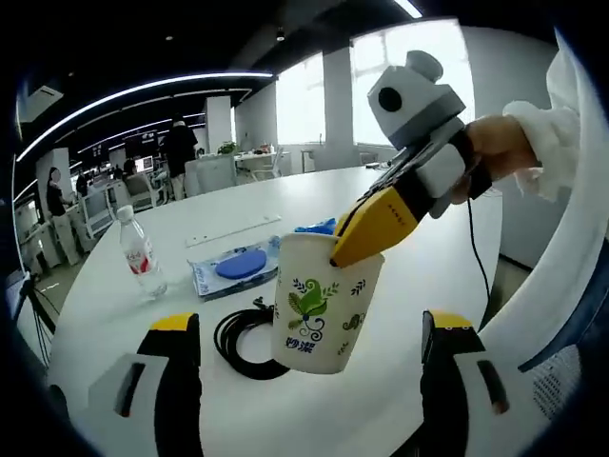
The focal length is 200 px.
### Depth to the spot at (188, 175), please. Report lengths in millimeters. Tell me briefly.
About 1418 millimeters from the camera.

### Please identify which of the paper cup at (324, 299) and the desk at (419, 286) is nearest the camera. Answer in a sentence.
The paper cup is nearer the lens.

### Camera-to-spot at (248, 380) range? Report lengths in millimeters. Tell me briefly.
175 millimeters or so.

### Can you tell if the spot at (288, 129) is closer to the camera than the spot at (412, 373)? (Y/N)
N.

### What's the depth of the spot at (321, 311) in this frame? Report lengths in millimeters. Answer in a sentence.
It's about 102 millimeters away.

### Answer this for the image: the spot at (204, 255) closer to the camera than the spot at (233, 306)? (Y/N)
N.

